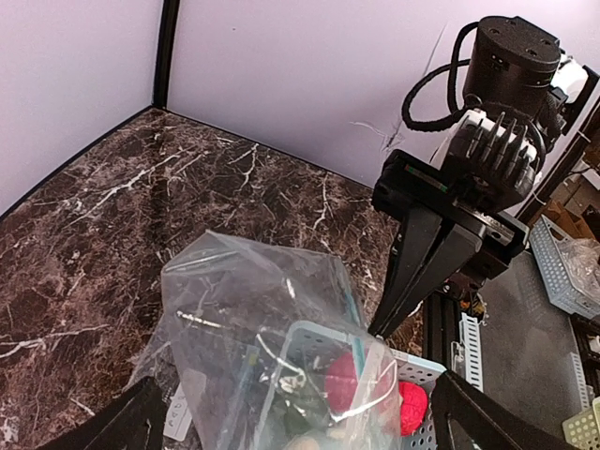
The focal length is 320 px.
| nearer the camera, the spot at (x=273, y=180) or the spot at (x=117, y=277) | The spot at (x=117, y=277). |
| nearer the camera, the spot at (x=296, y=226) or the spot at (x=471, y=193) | The spot at (x=471, y=193). |
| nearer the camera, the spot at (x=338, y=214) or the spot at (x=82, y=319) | The spot at (x=82, y=319). |
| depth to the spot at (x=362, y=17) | 55 cm. |
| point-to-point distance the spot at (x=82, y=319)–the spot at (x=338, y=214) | 48 cm. |
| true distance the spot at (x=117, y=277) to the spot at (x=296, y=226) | 31 cm. |
